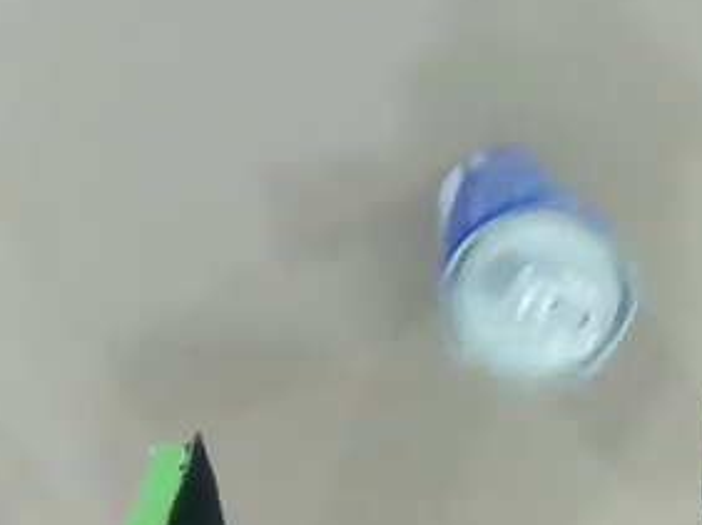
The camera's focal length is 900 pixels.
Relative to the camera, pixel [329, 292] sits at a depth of 14.8 inches.
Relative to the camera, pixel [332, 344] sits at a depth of 15.0 inches.
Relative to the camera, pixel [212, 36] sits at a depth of 13.9 inches.
